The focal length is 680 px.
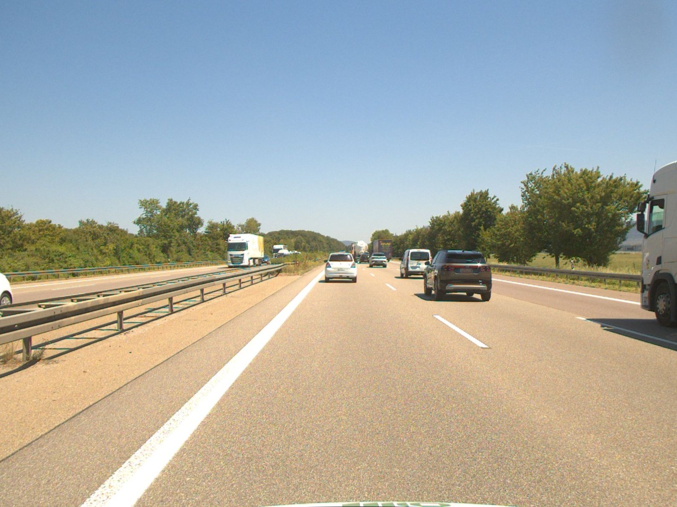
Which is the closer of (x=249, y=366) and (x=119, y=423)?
(x=119, y=423)

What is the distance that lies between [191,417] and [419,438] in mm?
2139

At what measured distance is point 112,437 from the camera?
5723 millimetres

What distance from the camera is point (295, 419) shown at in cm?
637

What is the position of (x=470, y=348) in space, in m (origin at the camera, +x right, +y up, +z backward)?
(2.16, -1.49, -11.16)

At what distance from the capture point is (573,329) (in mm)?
14197

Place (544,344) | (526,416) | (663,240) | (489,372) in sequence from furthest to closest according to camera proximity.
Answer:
(663,240)
(544,344)
(489,372)
(526,416)

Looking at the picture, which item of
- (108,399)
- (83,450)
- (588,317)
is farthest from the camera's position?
(588,317)

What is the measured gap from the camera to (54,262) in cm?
6126

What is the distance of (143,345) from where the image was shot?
36.9 feet

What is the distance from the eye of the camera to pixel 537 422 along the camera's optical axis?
625 centimetres

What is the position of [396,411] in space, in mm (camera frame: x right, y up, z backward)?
(568, -1483, -6708)

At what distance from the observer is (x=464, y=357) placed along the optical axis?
33.6 feet

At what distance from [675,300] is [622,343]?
3.96 meters

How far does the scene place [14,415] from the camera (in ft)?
21.4

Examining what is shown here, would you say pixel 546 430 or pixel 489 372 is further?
pixel 489 372

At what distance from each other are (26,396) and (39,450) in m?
2.28

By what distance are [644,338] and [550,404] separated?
22.0ft

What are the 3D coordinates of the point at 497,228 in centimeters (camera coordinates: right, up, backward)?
(1818, 275, -7747)

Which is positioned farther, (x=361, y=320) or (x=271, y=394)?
(x=361, y=320)

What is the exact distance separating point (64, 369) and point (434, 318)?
930 cm

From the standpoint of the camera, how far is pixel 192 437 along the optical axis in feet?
18.8

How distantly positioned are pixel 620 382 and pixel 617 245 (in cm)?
4626
